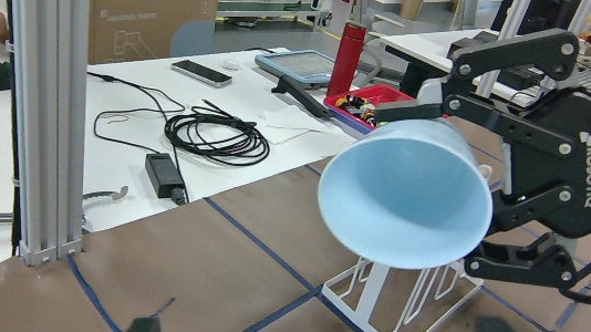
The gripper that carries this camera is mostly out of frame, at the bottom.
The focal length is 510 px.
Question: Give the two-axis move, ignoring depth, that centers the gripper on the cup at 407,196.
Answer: 68 millimeters right / 3 millimeters up.

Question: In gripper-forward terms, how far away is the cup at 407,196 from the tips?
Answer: Approx. 176 millimeters.

